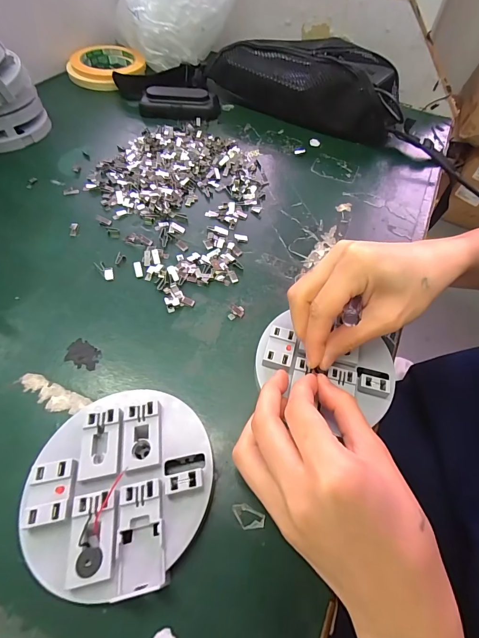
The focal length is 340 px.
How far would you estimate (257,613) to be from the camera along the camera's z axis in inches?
8.14

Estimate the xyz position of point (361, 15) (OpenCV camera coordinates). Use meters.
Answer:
(0.174, -0.438, 0.407)

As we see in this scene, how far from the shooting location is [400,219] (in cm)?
35.0

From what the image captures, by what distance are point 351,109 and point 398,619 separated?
464 millimetres

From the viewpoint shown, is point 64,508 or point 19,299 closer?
point 64,508

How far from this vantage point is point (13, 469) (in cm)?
24.4

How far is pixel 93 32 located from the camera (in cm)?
51.0

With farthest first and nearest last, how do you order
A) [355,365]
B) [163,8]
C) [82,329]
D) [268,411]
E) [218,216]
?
[163,8]
[218,216]
[82,329]
[355,365]
[268,411]

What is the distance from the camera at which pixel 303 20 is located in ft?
1.468

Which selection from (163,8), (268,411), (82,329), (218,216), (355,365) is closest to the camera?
(268,411)

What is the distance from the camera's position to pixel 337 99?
378mm

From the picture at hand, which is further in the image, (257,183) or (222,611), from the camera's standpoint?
(257,183)

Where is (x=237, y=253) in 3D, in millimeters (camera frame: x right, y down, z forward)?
(0, -67, 324)

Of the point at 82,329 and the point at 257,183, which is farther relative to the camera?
the point at 257,183

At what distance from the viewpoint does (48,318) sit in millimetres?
292

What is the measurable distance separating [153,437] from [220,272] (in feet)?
0.481

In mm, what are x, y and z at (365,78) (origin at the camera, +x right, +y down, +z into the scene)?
(155, -299, 361)

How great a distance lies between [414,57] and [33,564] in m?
0.657

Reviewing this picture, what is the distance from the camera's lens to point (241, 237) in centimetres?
33.2

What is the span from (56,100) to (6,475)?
478mm

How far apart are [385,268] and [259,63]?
1.267 feet

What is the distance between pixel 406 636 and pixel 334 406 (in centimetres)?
10.2

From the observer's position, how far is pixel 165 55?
45.7 centimetres
